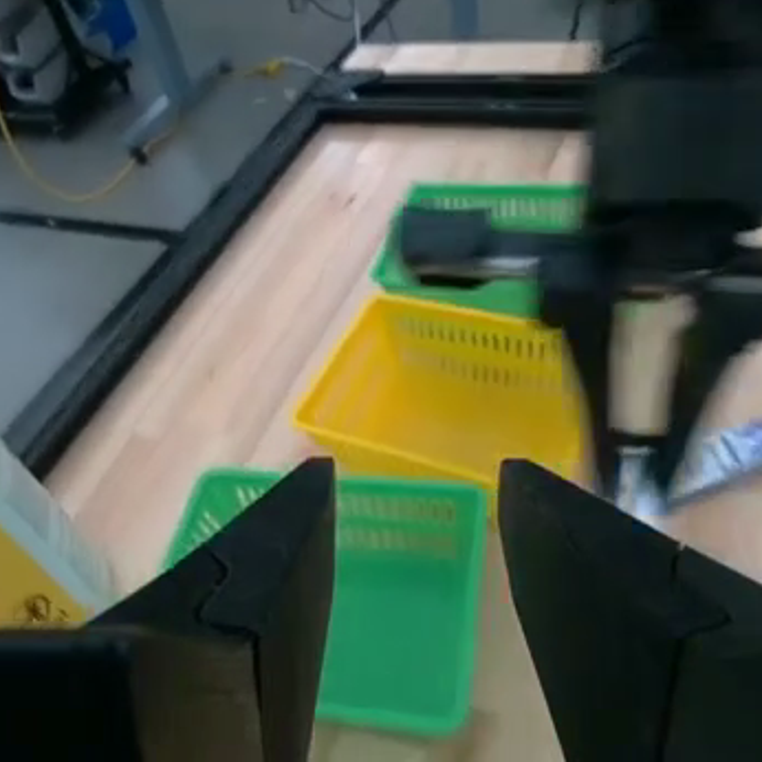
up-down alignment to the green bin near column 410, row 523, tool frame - Down 5.6 inches.
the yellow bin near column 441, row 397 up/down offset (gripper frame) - Down 4.6 inches.
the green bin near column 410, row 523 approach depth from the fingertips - 8.7 inches.
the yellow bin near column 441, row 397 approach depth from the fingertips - 12.9 inches.
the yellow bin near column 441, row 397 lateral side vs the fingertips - Right.
